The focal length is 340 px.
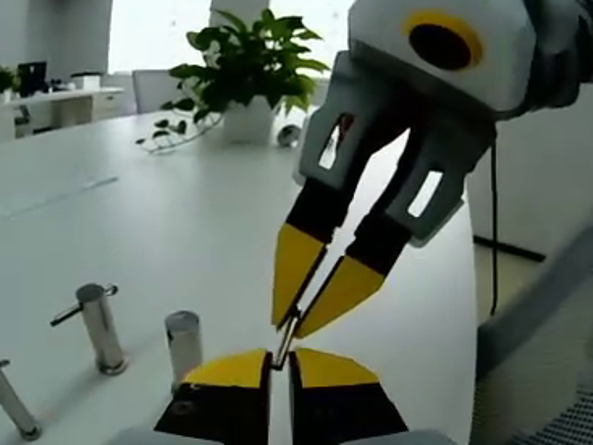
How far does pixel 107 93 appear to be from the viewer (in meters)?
2.78

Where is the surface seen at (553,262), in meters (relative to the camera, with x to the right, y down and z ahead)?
(0.216, 0.038, 0.227)

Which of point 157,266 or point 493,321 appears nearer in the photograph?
point 493,321

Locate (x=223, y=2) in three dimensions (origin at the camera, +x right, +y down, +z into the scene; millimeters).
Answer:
(-631, -1986, 2589)

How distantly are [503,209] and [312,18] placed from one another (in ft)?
6.68

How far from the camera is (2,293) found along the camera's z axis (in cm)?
22.9

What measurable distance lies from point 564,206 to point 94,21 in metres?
5.79

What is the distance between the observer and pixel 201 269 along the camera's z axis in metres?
0.33

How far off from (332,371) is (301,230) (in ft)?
0.22

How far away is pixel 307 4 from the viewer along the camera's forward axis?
7.719ft

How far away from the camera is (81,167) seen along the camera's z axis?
585 mm

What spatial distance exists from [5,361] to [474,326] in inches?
14.08

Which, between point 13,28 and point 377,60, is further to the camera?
point 13,28

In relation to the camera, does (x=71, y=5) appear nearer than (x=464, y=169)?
No

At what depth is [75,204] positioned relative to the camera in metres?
0.43

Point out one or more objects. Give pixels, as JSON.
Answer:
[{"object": "cotter pin", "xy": [285, 342]}]

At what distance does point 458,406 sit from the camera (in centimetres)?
19.8

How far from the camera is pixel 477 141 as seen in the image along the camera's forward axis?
132 millimetres
